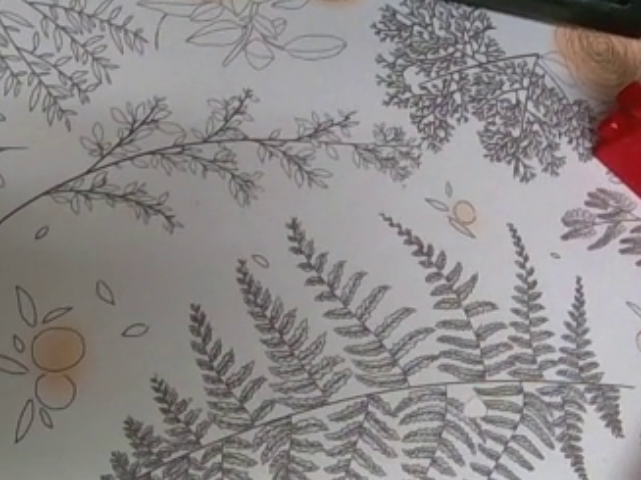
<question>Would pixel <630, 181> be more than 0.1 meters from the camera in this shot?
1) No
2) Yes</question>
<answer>2) Yes</answer>
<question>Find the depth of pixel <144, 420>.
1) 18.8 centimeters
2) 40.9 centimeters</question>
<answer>1) 18.8 centimeters</answer>
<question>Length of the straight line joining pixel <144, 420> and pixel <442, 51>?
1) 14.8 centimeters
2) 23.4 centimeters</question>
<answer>1) 14.8 centimeters</answer>
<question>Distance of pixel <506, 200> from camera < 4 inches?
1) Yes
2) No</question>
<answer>2) No</answer>
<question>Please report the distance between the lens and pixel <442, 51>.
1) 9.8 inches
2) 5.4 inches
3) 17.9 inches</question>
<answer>1) 9.8 inches</answer>
